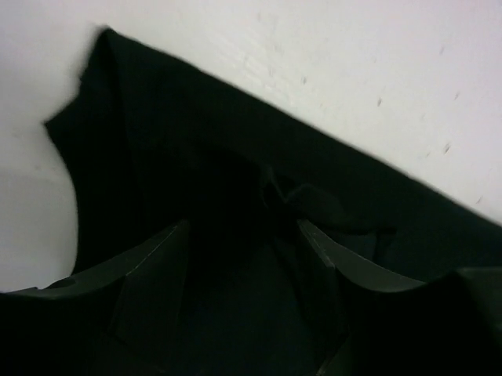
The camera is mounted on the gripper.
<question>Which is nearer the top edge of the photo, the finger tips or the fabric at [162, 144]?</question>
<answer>the fabric at [162, 144]</answer>
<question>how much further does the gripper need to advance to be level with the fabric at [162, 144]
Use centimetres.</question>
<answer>3.2 centimetres</answer>
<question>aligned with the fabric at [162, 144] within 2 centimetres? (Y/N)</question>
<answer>N</answer>
